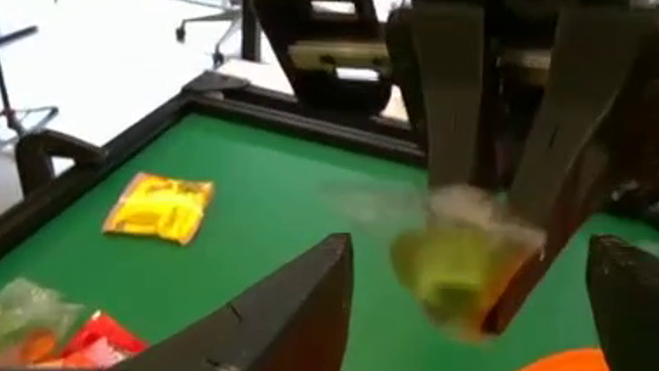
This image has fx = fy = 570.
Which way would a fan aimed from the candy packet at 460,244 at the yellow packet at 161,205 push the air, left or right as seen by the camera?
left
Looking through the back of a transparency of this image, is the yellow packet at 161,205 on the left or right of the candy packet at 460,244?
right
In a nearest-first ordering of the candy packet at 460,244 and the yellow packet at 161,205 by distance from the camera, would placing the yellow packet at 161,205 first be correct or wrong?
wrong
